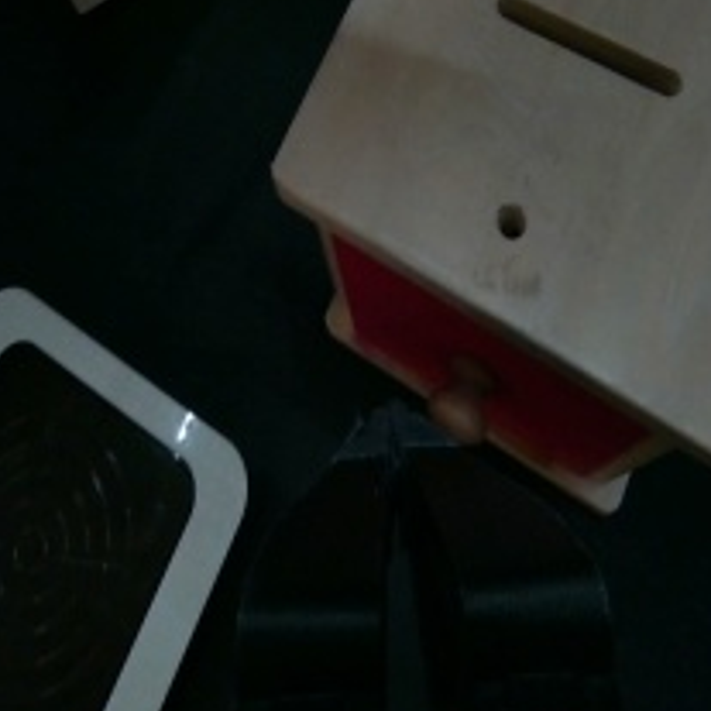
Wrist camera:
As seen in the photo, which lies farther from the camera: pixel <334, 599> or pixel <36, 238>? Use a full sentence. In terms of distance to the camera, between pixel <334, 599> and pixel <36, 238> the larger belongs to pixel <36, 238>.
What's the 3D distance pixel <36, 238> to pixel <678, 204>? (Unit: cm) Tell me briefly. Straight-line distance, pixel <36, 238> to pixel <678, 204>: 28.3 centimeters.
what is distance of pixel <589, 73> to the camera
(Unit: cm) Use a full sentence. As far as I can tell, pixel <589, 73> is 15.8 centimeters from the camera.
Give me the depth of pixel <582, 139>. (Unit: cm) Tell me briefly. Pixel <582, 139> has a depth from the camera of 15.4 centimeters.
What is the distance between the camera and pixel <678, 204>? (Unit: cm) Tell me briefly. The distance between the lens and pixel <678, 204> is 14.6 centimeters.
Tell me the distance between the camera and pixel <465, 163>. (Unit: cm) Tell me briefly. From the lens, pixel <465, 163> is about 15.7 centimeters away.
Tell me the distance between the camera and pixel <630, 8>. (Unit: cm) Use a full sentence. In this image, the depth of pixel <630, 8> is roughly 16.0 centimeters.
